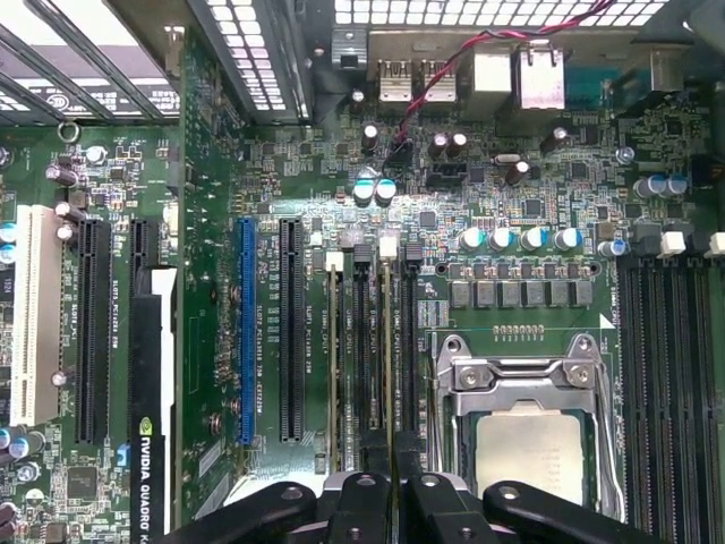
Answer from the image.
Prompt: i need the depth for the CPU socket at (527, 436)
[inches] Number only.
Response: 7.1

Prompt: i need the depth for point (58, 363)
[inches] Number only.
Response: 7.2

Prompt: i need the depth for the ram at (387, 351)
[inches] Number only.
Response: 6.8

Prompt: i need the depth for point (155, 223)
[inches] Number only.
Response: 7.4

